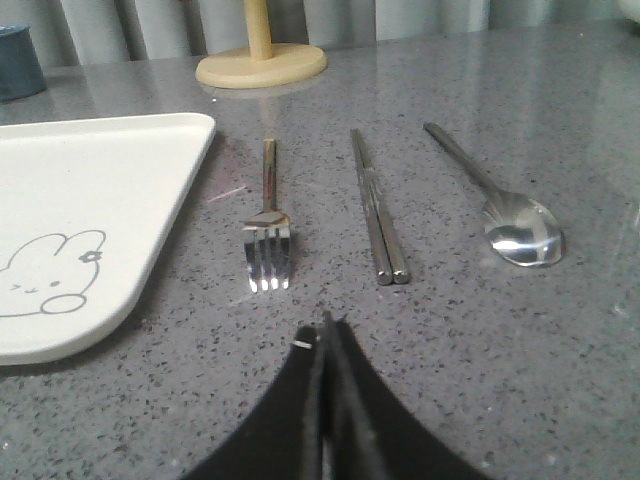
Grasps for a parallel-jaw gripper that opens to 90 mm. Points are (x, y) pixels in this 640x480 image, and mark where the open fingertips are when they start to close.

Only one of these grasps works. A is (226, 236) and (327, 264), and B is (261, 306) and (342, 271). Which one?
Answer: A

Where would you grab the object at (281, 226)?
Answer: [[225, 256], [314, 241]]

